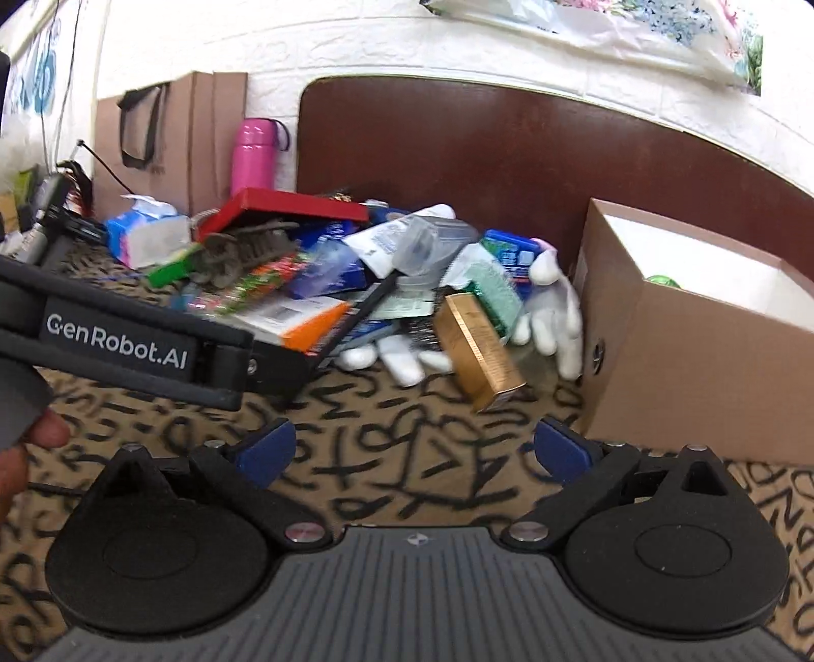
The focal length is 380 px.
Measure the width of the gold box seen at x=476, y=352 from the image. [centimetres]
about 3.7 cm
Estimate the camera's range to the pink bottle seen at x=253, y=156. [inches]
about 18.2 in
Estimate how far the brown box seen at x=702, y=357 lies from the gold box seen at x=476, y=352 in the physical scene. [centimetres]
about 14.9 cm
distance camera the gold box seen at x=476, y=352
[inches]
about 9.9 in
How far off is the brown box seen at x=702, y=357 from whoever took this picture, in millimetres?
about 180 mm
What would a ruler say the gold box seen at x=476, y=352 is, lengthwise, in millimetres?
about 82 mm
